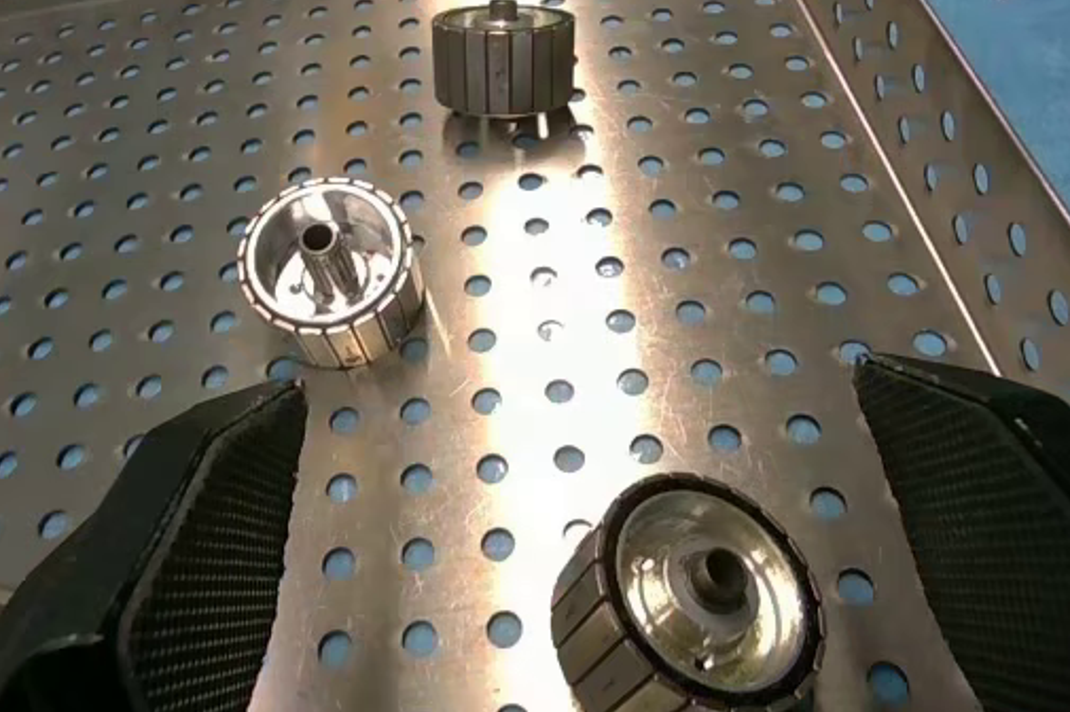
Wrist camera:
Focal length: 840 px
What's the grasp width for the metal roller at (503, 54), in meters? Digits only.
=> 0.036
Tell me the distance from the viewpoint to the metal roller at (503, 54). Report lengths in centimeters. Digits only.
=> 21.1
